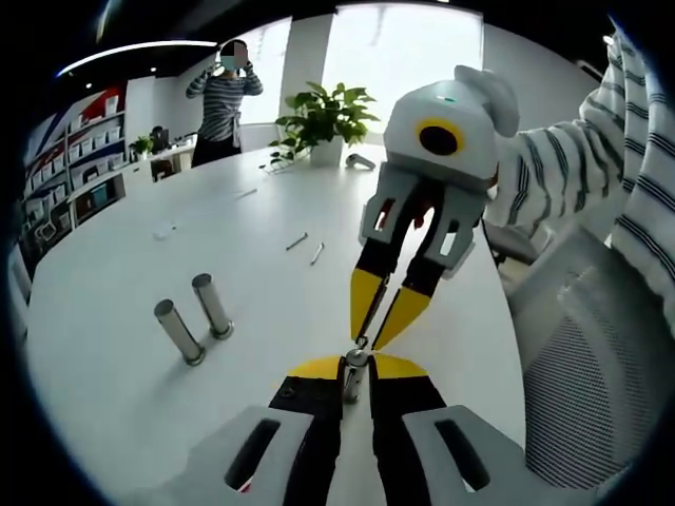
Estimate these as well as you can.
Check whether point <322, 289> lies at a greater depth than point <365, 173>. No.
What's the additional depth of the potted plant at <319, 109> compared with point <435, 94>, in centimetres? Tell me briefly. Estimated 63.3 centimeters.
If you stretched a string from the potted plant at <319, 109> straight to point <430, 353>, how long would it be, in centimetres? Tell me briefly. I'd say 88.0 centimeters.
